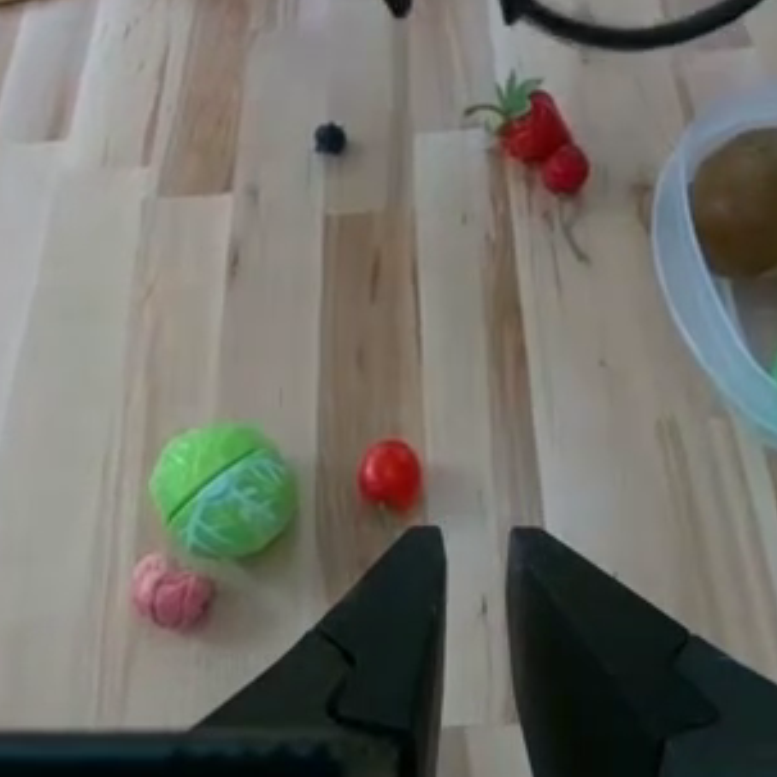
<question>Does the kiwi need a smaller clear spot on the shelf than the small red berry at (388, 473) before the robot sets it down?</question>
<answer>no</answer>
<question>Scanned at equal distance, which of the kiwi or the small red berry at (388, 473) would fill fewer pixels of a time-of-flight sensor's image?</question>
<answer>the small red berry</answer>
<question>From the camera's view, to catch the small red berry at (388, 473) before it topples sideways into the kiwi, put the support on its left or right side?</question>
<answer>right</answer>
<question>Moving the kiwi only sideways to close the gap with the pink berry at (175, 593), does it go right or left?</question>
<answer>left</answer>
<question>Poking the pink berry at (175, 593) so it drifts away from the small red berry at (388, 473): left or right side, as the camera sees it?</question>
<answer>right</answer>
